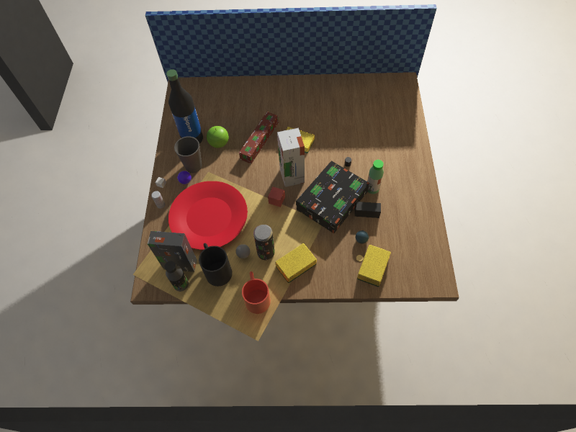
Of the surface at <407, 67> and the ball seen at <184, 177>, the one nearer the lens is the ball seen at <184, 177>.
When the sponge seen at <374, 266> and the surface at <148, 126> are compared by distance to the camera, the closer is the sponge seen at <374, 266>.
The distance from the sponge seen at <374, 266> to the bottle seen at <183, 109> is 0.76 metres.
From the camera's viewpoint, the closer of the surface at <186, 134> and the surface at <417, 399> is the surface at <186, 134>.
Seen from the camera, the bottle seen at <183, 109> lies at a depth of 1.48 metres.
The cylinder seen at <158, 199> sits 1.47 metres from the camera.
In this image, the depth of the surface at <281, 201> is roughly 1.50 metres.
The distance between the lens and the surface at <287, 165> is 1.44 metres.
